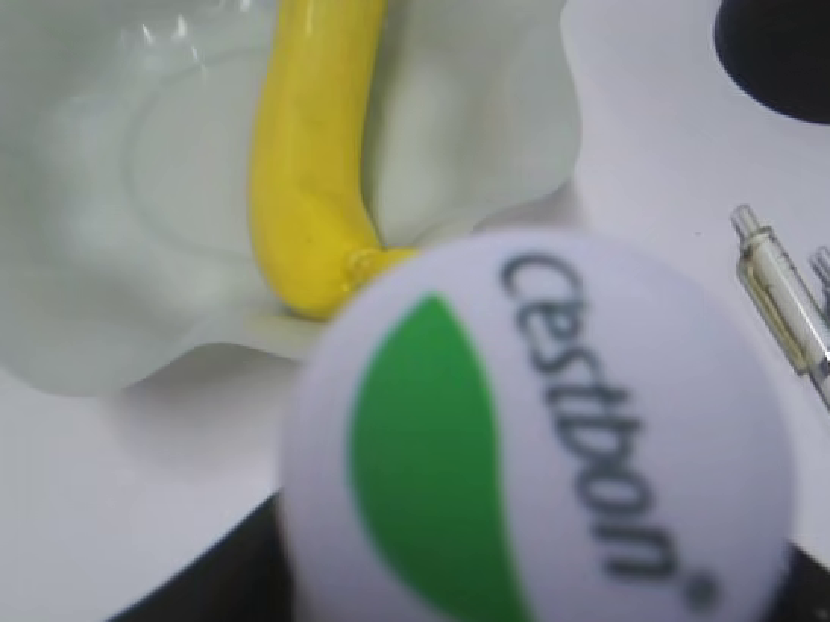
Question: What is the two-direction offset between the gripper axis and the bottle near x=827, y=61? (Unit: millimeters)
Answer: right: 111 mm, then up: 71 mm

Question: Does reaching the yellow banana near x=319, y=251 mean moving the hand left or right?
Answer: left

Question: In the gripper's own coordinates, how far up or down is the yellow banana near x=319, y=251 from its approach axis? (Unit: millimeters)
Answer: up: 27 mm

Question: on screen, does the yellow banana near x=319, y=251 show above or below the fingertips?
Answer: above

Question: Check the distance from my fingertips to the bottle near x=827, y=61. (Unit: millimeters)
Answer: approx. 216 mm

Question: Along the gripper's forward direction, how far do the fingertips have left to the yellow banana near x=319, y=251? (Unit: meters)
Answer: approx. 0.091 m

